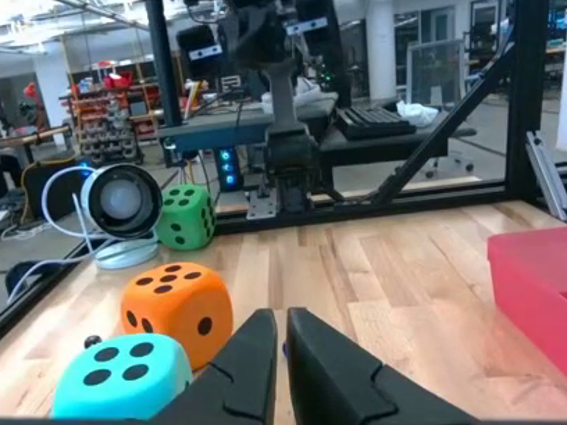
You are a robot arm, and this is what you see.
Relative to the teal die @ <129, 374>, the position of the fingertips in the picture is higher.
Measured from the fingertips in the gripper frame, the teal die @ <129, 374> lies 8.1 centimetres left, 11.9 centimetres down and 14.5 centimetres forward.
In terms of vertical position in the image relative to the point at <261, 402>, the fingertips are further up.
